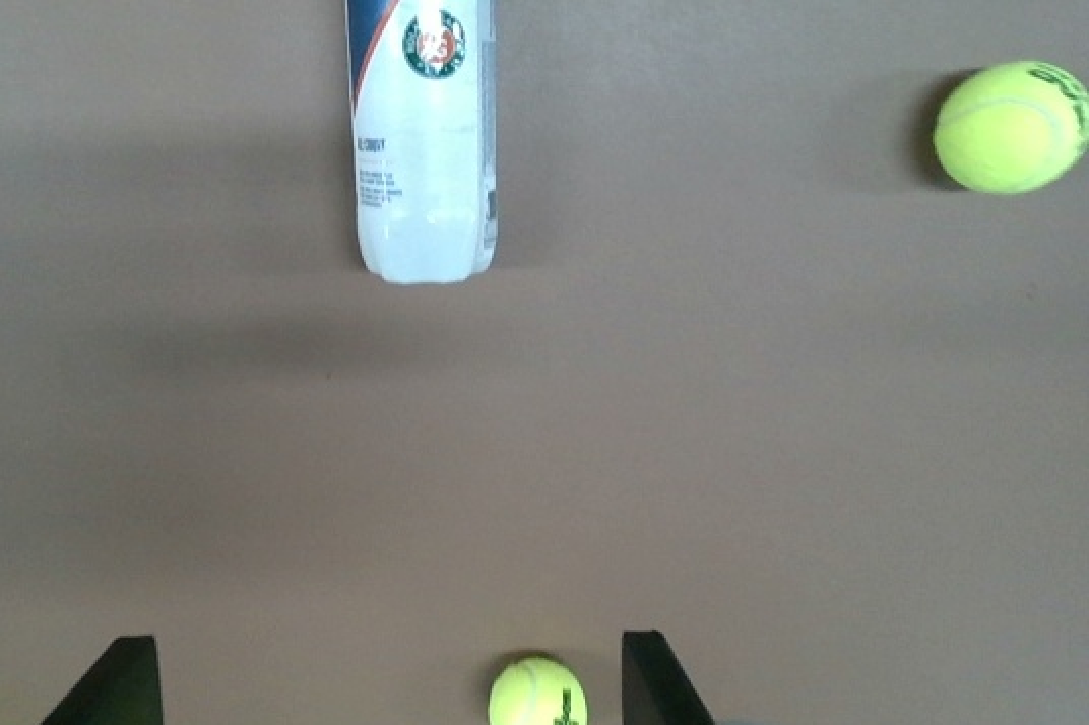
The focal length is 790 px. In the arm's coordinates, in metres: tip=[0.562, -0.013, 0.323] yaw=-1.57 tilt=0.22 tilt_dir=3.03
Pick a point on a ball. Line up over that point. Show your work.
Ball: pixel (1014, 122)
Spot straight below the gripper: (431, 283)
Gap right in the picture ≈ 0.293 m
Gap up in the picture ≈ 0.091 m
Picture right, in the arm's axes = (cos(yaw), sin(yaw)) = (cos(-1.57), sin(-1.57)) = (0.001, -1.000)
Picture up, in the arm's axes = (-sin(yaw), cos(yaw)) = (1.000, 0.001)
Move = gap right * picture right + gap up * picture up = 0.293 * (0.001, -1.000) + 0.091 * (1.000, 0.001) = (0.091, -0.293) m
Goal = tip + move = (0.562, -0.013) + (0.091, -0.293) = (0.653, -0.306) m
Distance to move = sqrt(0.091^2 + (-0.293)^2) = 0.307 m
Lined up before the move (within 0.02 m)? 0.307 >= 0.02, so no
